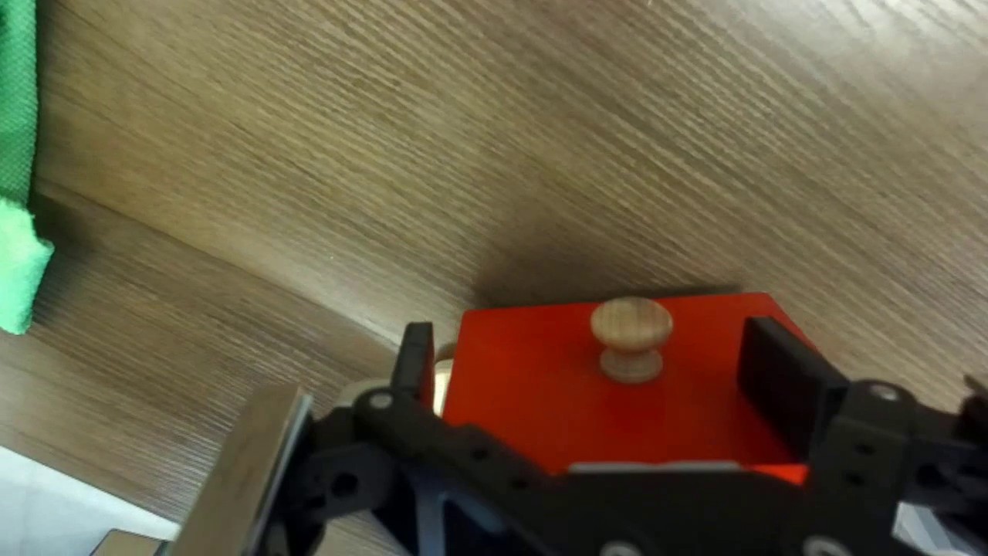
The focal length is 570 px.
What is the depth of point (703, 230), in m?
0.215
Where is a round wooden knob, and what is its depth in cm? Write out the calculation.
Pixel: (629, 321)
Edges: (605, 346), (672, 330)
Apparent span = sqrt((672 - 605)**2 + (346 - 330)**2) = 69 px
True span ~ 2.1 cm
Depth = focal length * true span / apparent span = 570 * 2.1 / 69 = 17.3 cm
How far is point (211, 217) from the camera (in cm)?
22.8
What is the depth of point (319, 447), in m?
0.109
